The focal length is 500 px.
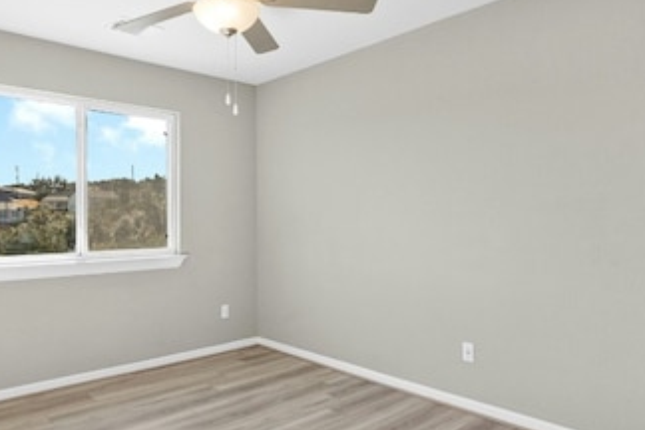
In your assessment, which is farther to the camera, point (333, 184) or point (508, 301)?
point (333, 184)

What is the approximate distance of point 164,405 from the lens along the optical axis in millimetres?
3263

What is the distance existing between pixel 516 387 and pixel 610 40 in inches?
78.0

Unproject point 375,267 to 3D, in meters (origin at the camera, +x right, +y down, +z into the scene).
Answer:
(0.39, 0.40, 3.83)

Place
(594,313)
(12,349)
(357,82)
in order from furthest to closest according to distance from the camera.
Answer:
1. (357,82)
2. (12,349)
3. (594,313)

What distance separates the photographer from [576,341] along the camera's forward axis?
281 centimetres

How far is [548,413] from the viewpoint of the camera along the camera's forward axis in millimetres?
2914

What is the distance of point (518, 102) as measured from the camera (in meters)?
3.04

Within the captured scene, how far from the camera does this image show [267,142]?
4.74 meters

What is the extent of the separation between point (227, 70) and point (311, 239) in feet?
5.40

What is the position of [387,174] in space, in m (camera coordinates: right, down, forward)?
(0.46, -0.30, 3.75)

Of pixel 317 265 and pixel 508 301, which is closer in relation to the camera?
pixel 508 301

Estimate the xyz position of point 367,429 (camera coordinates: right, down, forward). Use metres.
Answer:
(0.25, 1.26, 2.95)

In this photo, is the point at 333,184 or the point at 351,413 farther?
the point at 333,184

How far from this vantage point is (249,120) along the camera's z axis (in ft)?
15.8

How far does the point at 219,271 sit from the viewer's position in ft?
15.0

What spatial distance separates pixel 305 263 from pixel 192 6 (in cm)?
261

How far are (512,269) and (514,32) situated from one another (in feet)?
4.61

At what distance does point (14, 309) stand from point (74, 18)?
6.60ft

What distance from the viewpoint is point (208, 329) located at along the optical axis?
4.46 m

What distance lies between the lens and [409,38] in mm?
3612

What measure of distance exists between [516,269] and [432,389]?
104cm

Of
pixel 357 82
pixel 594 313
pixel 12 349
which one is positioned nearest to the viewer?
pixel 594 313
